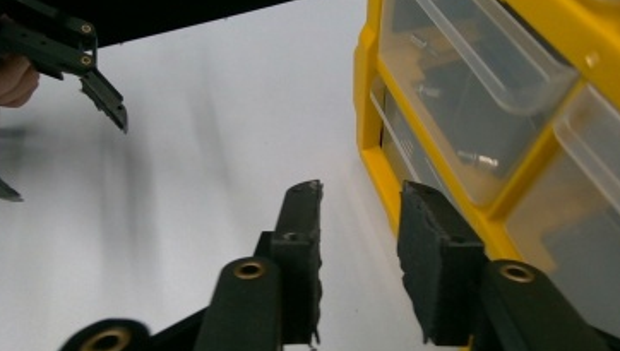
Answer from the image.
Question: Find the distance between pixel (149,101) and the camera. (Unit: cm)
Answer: 40.0

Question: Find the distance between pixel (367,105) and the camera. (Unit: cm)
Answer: 27.0

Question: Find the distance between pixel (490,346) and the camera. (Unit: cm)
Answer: 6.8

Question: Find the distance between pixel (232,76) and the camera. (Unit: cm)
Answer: 41.3

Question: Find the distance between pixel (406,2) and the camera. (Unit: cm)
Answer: 19.3

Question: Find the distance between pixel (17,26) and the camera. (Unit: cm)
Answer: 23.9

